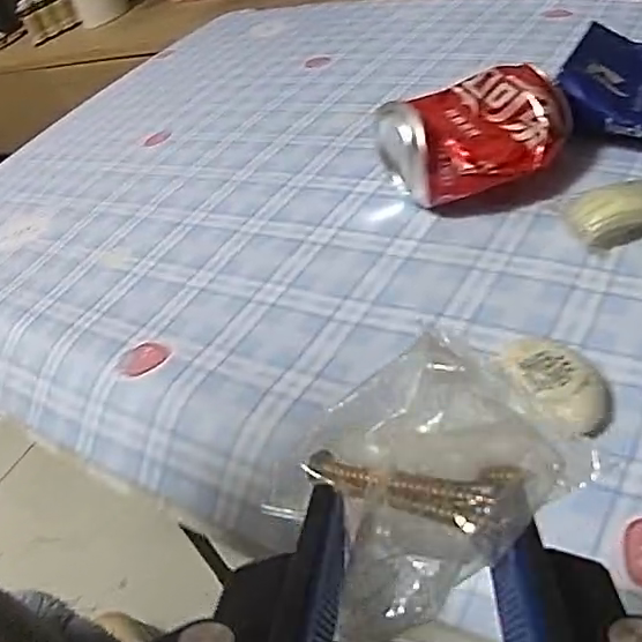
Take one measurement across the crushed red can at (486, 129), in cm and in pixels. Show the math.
Real size ≈ 10.5 cm
Edge pixels: (385, 165), (564, 103)
Size in the image = √((564 - 385)² + (165 - 103)²) = 189 px
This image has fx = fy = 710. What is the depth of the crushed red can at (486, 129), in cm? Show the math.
Depth = focal length · real size / size in the image = 710 · 10.5 / 189 = 39.4 cm
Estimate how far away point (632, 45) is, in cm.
46.9
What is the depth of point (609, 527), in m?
0.23
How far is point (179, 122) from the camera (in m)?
0.58
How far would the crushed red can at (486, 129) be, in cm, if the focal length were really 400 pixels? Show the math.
Depth = focal length · real size / size in the image = 400 · 10.5 / 189 = 22.2 cm
